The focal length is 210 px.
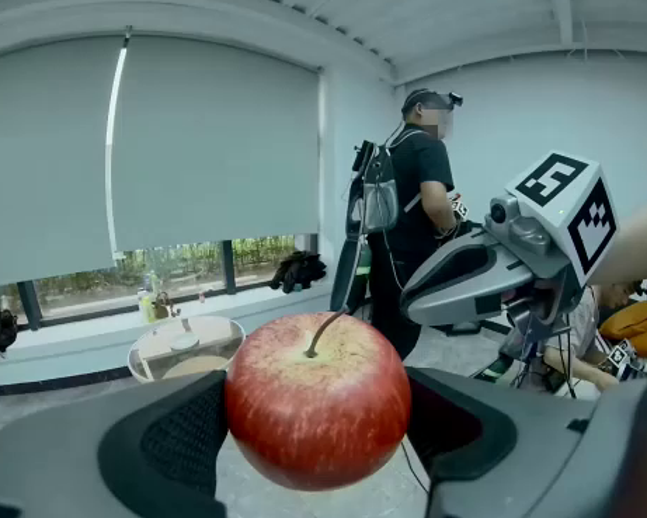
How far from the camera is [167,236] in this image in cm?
155.0

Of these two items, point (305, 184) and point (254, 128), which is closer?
point (254, 128)

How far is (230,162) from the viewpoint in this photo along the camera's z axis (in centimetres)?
178.8

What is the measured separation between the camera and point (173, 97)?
1.35 meters

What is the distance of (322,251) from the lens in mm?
2590

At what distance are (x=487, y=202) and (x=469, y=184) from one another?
12.96 inches

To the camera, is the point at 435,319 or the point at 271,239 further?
the point at 271,239

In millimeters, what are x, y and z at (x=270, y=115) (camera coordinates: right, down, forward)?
(-535, -1477, 1926)

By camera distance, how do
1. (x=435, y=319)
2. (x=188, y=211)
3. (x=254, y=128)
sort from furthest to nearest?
(x=254, y=128)
(x=188, y=211)
(x=435, y=319)

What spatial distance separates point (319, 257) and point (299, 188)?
0.81 meters

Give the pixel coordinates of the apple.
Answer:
[317,400]

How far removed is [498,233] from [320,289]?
88.23 inches

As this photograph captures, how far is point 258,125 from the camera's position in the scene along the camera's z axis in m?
1.88

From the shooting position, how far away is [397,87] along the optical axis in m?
2.65

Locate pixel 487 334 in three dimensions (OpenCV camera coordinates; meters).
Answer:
(2.034, 0.908, 2.151)

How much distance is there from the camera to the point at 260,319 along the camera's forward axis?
6.457 feet

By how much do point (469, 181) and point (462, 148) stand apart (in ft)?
1.50

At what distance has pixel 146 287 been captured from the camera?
5.368ft
